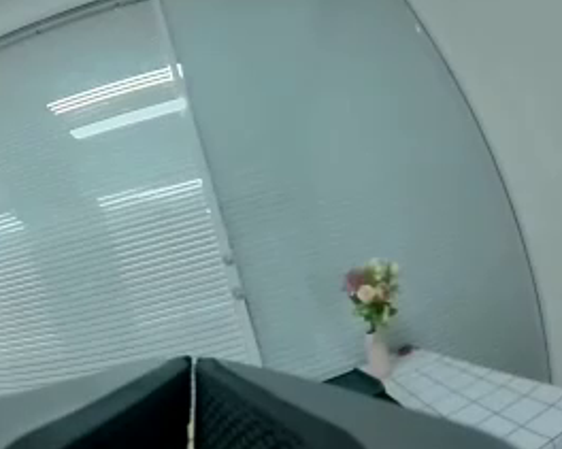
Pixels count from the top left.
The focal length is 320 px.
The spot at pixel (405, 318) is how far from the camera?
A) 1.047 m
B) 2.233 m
A) 1.047 m

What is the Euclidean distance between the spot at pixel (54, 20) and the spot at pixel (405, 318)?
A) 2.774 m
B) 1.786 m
B) 1.786 m

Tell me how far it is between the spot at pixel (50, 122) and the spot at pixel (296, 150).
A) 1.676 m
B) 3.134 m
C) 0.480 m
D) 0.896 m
D) 0.896 m

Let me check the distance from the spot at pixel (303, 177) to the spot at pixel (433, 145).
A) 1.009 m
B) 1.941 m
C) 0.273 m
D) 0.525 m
D) 0.525 m

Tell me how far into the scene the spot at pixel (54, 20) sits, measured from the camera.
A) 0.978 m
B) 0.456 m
A) 0.978 m

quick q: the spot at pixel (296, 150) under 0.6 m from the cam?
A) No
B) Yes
A) No

